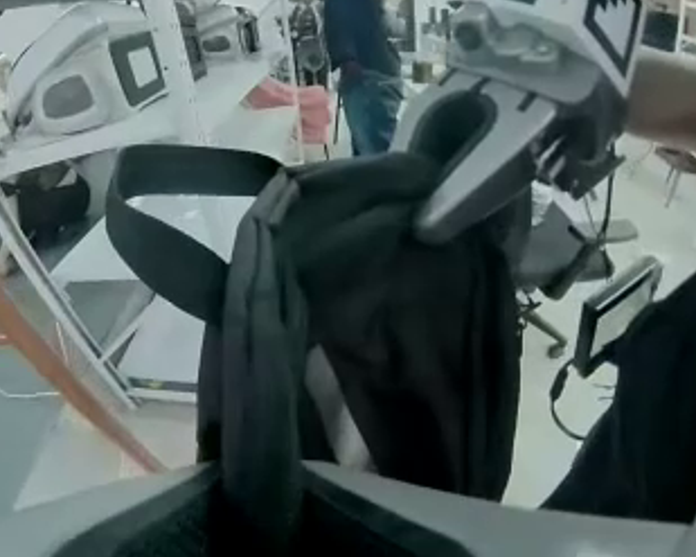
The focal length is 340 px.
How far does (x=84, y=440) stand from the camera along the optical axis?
2.772ft

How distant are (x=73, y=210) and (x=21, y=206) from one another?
349 mm

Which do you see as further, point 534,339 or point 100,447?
point 534,339

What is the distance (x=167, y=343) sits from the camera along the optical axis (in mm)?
1197

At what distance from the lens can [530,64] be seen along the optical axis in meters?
0.17

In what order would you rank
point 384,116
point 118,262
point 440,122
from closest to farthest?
point 440,122, point 118,262, point 384,116

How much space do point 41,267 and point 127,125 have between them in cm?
51.9

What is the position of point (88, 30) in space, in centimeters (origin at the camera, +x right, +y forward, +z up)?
(-43.6, 42.2, 47.2)

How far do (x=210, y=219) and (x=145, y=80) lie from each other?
37.0 cm

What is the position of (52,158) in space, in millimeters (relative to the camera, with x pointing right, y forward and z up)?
(-566, 489, 253)

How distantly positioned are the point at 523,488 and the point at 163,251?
4.591 feet

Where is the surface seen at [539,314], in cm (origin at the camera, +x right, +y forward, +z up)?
(88.8, 154.9, -15.6)

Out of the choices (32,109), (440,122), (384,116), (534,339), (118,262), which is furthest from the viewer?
(534,339)

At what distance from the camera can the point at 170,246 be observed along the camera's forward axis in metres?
0.12

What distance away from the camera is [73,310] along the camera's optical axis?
2.649ft

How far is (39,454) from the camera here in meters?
0.69

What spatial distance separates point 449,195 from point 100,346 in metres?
1.31

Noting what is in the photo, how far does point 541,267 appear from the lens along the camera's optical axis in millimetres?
1086

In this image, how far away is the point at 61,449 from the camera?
29.82 inches

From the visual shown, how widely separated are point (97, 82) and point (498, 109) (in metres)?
0.67

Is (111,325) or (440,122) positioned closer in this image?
(440,122)

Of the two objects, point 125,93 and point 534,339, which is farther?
point 534,339

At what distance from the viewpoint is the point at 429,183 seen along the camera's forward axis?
0.626 feet
